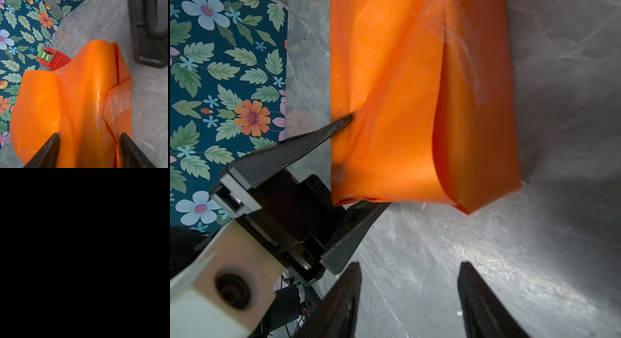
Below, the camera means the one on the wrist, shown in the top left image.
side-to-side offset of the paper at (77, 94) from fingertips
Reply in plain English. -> Maybe 0.4 inches left.
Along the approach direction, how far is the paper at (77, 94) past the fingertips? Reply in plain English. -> Approx. 0.6 inches.
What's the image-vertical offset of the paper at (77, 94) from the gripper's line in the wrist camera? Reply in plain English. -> You need 1.6 inches up.
